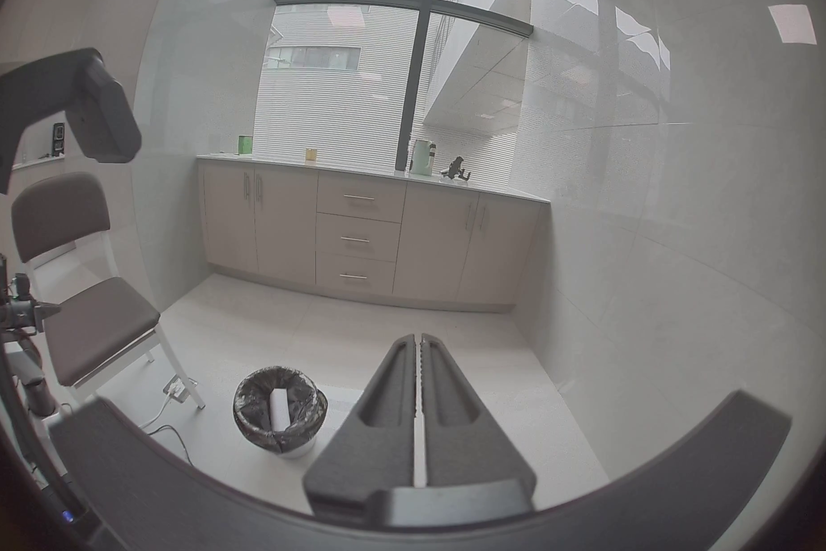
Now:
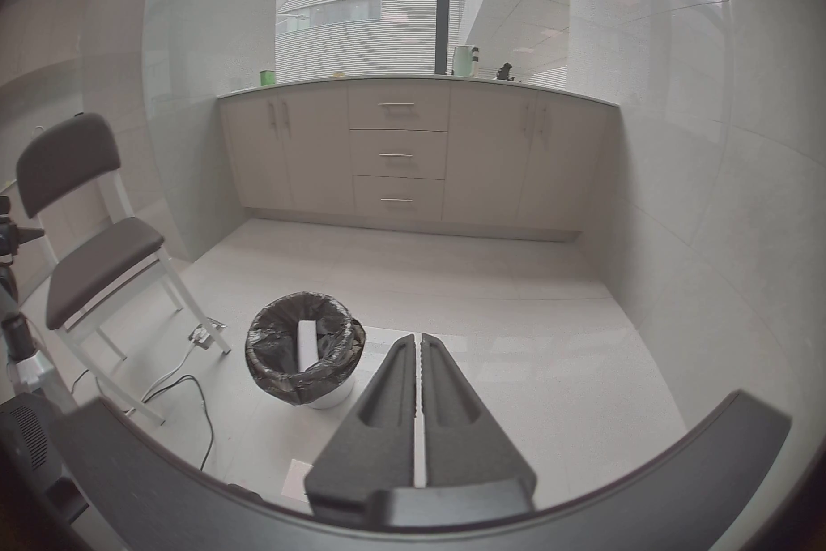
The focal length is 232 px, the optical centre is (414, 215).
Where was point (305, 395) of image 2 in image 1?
[285, 447]
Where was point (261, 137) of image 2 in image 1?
[234, 203]
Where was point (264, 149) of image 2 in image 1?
[235, 215]
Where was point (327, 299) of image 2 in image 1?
[296, 373]
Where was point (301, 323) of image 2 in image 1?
[275, 391]
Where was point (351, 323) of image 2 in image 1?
[316, 393]
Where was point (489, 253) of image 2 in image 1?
[433, 325]
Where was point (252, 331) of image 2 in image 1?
[237, 397]
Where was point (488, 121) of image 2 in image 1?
[436, 216]
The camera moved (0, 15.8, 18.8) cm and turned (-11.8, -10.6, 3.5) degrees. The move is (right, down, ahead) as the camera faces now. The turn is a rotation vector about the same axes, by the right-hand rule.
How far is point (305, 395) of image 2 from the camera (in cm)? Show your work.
Same point in image 1: (285, 447)
Lens distortion: too large to triangulate
Depth by eye ~ 33.2 cm
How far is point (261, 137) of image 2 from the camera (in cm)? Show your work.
Same point in image 1: (234, 203)
Lens distortion: too large to triangulate
Depth by eye ~ 104.9 cm
